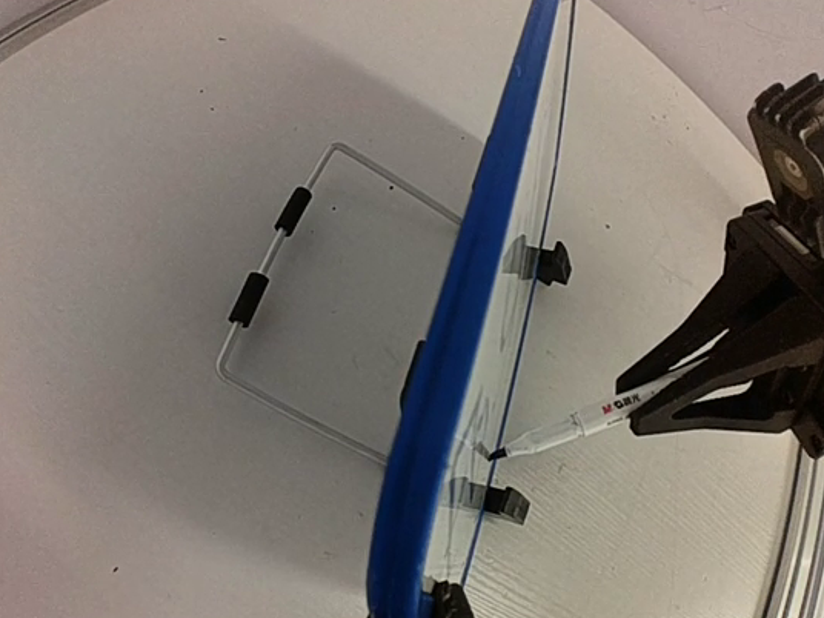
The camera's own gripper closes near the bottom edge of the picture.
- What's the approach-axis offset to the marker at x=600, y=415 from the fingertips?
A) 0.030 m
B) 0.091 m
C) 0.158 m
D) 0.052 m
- B
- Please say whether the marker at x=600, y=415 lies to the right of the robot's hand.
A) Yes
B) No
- A
